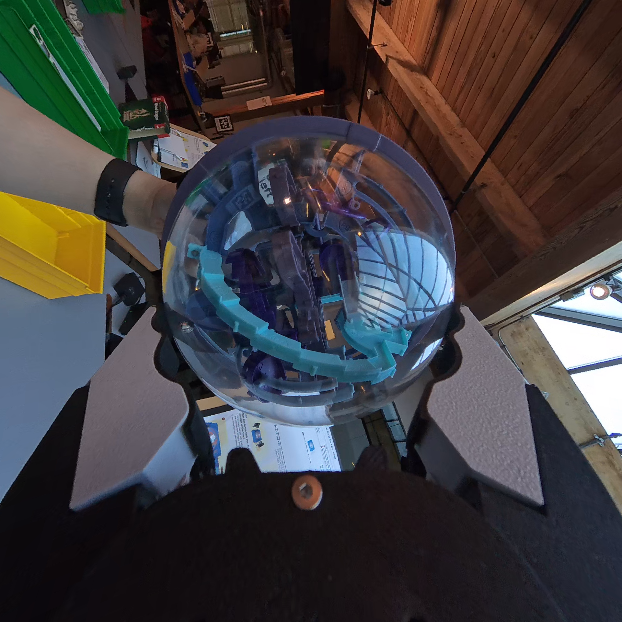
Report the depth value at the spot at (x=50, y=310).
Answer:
About 545 millimeters from the camera.
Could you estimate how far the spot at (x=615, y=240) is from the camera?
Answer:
The camera is 1308 millimeters from the spot at (x=615, y=240).
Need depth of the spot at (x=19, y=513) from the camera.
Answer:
Roughly 51 millimeters.
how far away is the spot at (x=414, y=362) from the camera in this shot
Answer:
116 millimeters or so.
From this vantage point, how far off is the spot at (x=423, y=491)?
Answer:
I'd say 50 millimeters.
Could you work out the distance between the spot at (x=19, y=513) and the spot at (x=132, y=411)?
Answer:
I'd say 24 millimeters.
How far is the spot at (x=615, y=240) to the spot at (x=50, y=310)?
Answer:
approx 2236 millimeters
